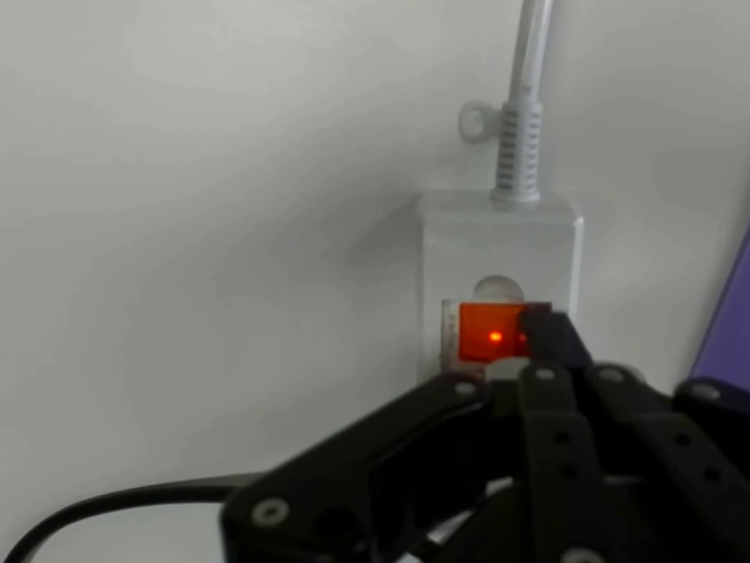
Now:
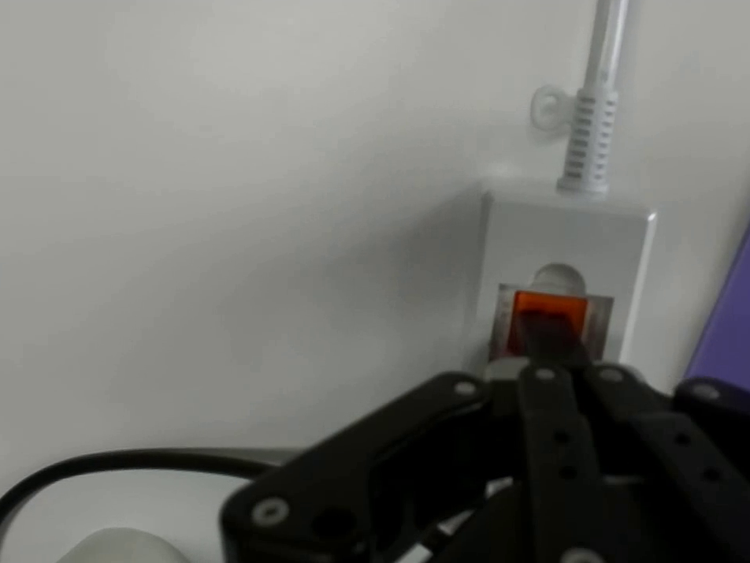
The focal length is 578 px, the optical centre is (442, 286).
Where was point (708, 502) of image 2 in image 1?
on the gripper
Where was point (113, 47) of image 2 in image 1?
[116, 133]
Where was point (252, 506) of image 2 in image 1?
on the gripper
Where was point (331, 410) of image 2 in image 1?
hidden
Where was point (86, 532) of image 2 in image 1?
out of view
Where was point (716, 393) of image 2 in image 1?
on the gripper
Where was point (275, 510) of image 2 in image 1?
on the gripper
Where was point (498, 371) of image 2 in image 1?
on the gripper
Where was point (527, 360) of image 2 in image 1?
on the gripper
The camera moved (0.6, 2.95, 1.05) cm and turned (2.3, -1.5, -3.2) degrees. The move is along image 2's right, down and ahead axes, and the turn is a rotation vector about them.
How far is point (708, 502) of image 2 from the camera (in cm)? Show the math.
Same point in image 1: it moves with the camera, so can't triangulate
Depth by eye ≈ 8.2 cm
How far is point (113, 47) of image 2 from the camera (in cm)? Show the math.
Same point in image 1: (116, 133)
Lens distortion: small
Without the rotation = (116, 133) rotated by (-2.3, 1.5, 3.2) degrees = (147, 142)
Parallax in y = 142 − 47 = 95 px
Pixels from centre = 142 − 286 = -144 px
Depth = (focal length × move down − pixels from centre × move ahead) / parallax = (578 × 2.95 − (-144) × 1.05) / 95 = (1705.1 − (-151.2)) / 95 = 1856.3 / 95 = 19.5 cm
